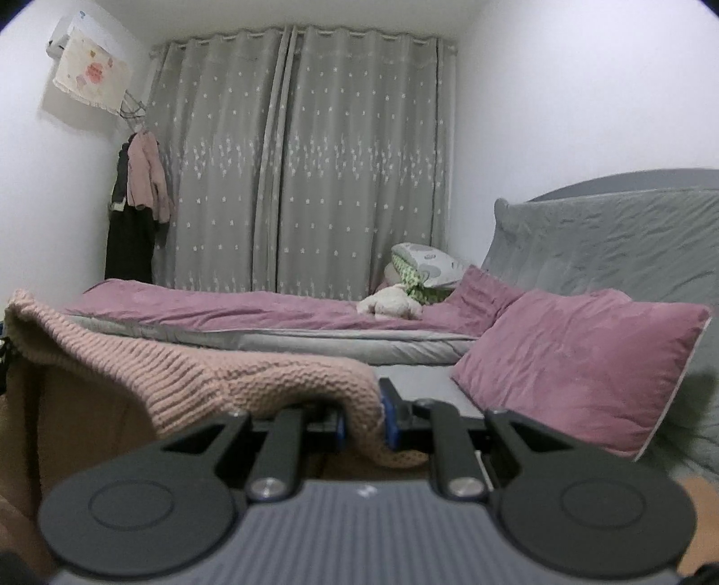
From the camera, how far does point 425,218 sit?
254.1cm

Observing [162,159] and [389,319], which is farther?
[162,159]

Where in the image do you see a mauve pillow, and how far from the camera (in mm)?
(584, 360), 504 mm

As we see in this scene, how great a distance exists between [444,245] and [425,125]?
995 millimetres

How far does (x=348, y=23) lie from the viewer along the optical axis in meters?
2.036

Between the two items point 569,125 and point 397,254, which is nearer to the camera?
point 569,125

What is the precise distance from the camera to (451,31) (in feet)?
6.646

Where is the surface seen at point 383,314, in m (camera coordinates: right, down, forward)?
(0.067, 0.015, 1.205)

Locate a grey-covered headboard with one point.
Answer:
(607, 243)

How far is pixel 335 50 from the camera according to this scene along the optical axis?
2.141 m

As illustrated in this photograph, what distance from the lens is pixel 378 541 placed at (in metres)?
0.044

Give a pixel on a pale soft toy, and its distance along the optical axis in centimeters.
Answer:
[391,306], 119.9 centimeters

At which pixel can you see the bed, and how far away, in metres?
(270,311), 1.163 metres

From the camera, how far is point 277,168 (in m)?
2.293

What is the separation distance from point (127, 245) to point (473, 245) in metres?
2.530

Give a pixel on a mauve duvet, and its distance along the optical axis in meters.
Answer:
(216, 306), 1.166 meters

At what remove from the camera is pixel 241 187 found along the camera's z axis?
229.7 centimetres

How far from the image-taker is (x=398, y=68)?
2.222m

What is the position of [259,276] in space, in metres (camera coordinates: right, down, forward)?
(-0.799, -0.258, 2.417)

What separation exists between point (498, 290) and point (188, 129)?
2.595 meters

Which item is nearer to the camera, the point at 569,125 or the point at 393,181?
the point at 569,125

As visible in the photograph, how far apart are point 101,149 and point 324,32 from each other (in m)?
2.074
